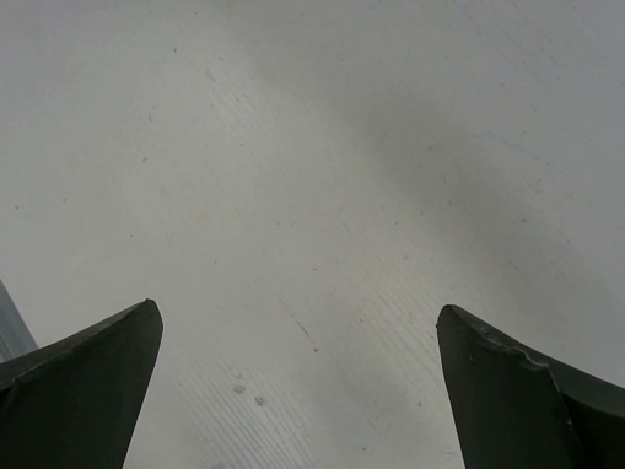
What's the distance from my viewpoint to point <362, 15>? Round it.

36 centimeters

Distance from camera to point <528, 85>: does it exceed 60 centimeters? True or false?

false

Given point <237, 343> and point <297, 26>, return the one closer to the camera.

point <237, 343>

Point <596, 162> — depth? Round it.

31 centimeters

Depth of point <12, 306> from the viewer? Round it.

34 centimeters

